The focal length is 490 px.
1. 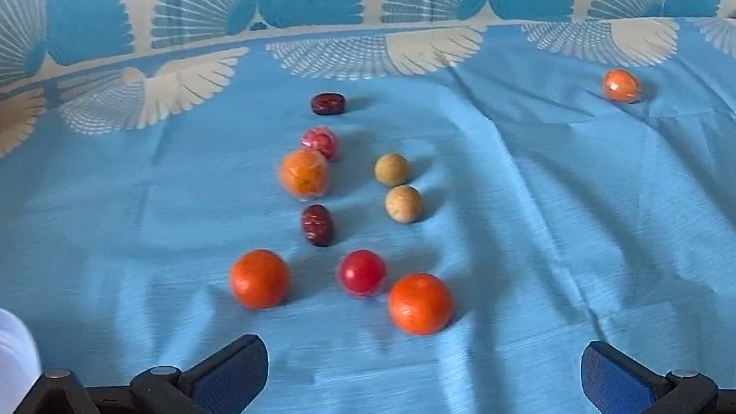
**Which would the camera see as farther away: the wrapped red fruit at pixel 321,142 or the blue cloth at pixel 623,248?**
wrapped red fruit

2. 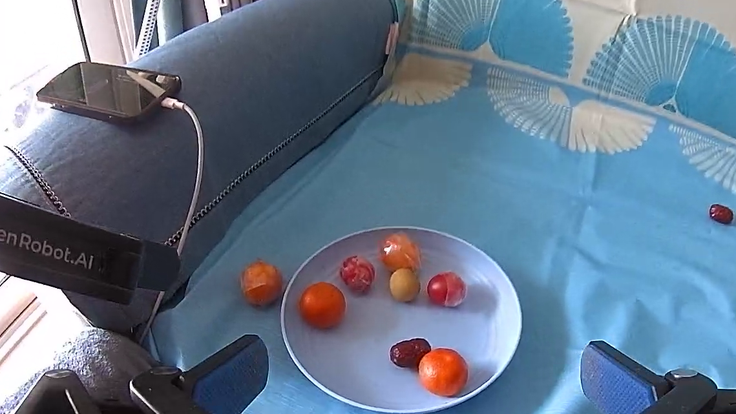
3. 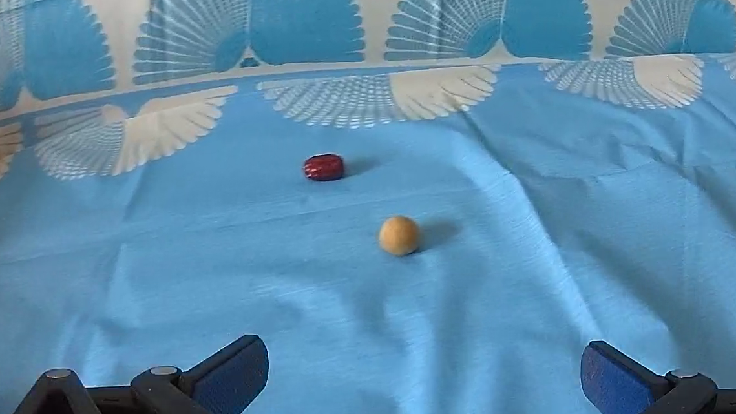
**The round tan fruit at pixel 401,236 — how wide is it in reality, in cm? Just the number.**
2.7

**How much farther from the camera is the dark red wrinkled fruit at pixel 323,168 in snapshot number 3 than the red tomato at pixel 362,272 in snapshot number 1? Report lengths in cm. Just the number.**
8.5

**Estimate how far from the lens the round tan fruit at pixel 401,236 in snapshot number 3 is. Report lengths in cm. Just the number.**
31.0

